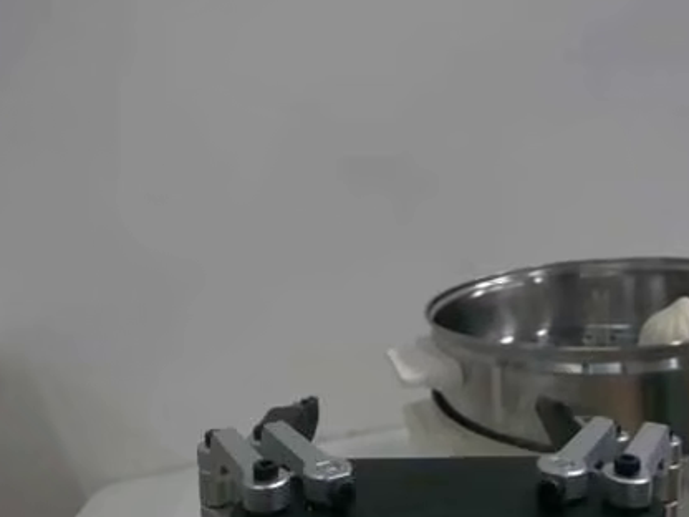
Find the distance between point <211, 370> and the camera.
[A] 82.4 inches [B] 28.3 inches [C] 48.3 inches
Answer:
[B] 28.3 inches
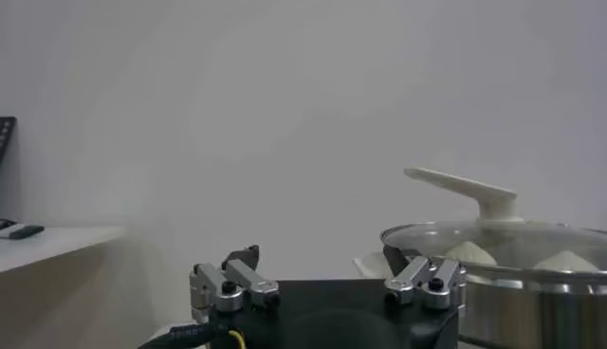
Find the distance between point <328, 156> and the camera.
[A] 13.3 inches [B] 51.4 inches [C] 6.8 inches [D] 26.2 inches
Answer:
[D] 26.2 inches
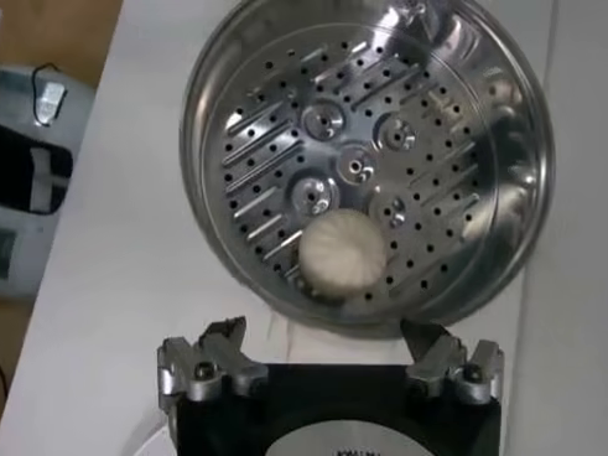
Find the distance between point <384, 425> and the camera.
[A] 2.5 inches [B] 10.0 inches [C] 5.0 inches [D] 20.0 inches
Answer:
[C] 5.0 inches
